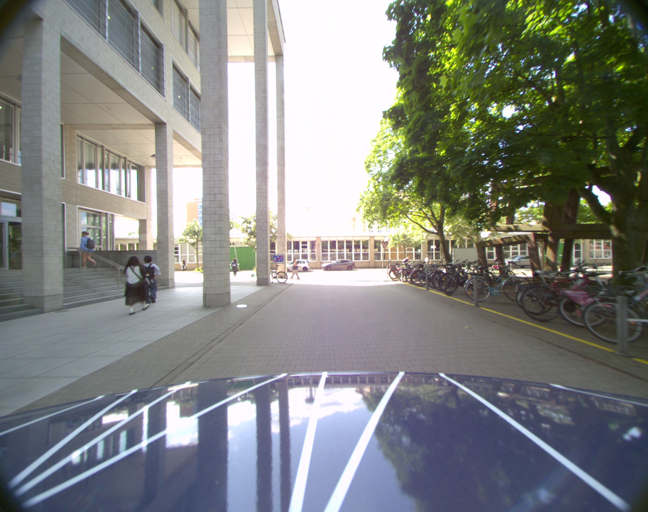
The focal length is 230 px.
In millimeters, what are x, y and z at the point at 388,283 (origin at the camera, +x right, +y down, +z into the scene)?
(3614, 1421, 12909)

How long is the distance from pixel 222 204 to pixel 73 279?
8.16 meters

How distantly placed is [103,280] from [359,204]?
49.7 ft

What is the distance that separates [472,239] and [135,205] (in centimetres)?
3579

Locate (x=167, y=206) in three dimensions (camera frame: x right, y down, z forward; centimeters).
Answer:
(-852, -282, 1227)

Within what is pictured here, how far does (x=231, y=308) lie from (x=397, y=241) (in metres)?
24.3

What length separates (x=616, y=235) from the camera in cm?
577

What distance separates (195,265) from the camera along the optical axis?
109 ft

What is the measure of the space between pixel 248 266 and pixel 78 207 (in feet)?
68.9

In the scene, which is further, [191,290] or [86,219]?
[86,219]

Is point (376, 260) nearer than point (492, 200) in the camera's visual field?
No

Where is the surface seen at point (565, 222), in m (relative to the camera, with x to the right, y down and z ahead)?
(10.53, -1.57, 9.99)

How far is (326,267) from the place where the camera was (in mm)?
28665

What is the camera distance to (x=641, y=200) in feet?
19.3

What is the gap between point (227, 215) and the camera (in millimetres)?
7232

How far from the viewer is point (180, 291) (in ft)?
39.9

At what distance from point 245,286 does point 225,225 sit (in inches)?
264

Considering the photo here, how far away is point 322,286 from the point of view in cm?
1306

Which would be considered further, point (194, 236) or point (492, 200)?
point (194, 236)

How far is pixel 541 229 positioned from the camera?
30.2 ft

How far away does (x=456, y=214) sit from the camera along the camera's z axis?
7.12 metres

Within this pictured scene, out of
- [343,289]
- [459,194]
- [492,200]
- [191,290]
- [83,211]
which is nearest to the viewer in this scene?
[459,194]

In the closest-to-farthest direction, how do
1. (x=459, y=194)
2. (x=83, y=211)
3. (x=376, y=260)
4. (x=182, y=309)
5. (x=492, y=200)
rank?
(x=459, y=194), (x=182, y=309), (x=492, y=200), (x=83, y=211), (x=376, y=260)
